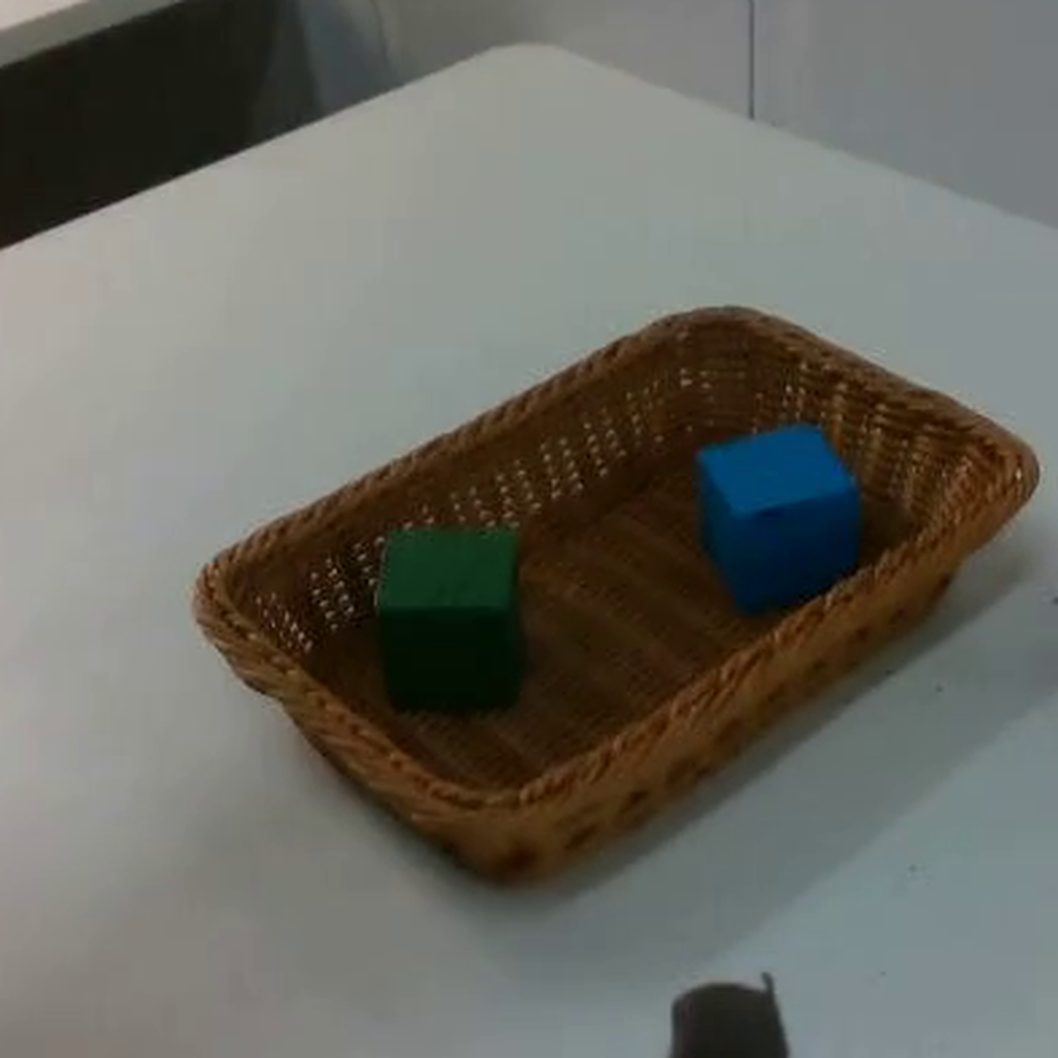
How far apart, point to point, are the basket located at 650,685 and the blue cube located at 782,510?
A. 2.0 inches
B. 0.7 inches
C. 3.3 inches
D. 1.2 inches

C

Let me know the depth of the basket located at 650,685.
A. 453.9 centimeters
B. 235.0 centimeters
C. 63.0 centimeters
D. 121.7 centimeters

C

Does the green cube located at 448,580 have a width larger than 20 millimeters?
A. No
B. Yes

B

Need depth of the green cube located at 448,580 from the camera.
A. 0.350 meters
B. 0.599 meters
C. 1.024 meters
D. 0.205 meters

B

